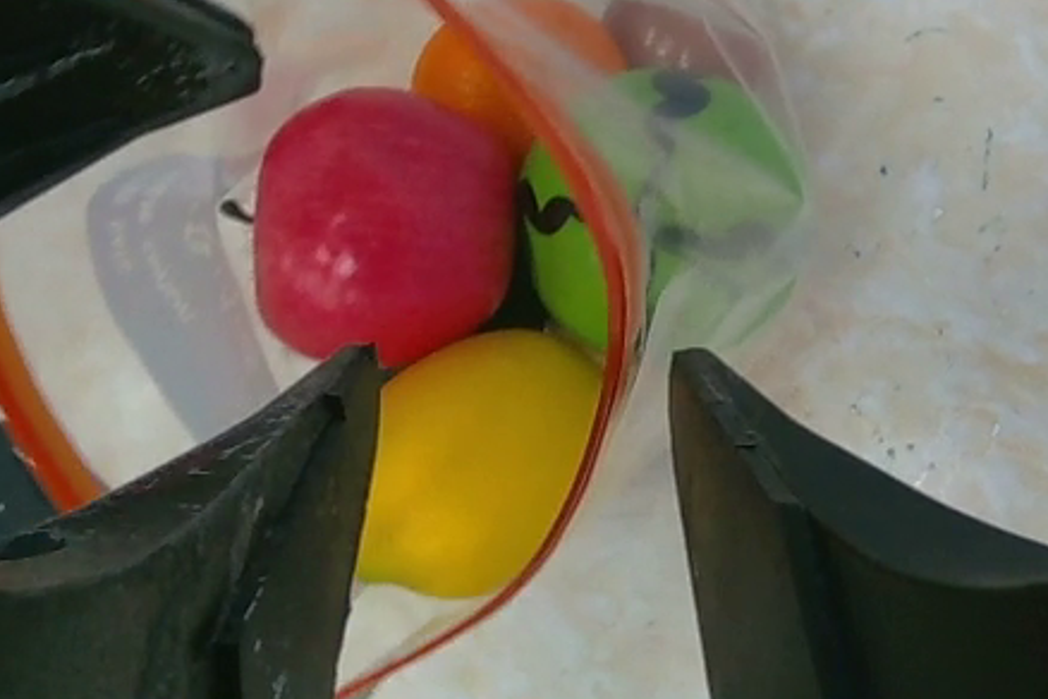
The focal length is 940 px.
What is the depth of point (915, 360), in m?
0.359
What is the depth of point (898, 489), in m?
0.084
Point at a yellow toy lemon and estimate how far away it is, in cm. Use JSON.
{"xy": [489, 417], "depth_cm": 23.5}
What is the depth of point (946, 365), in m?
0.357
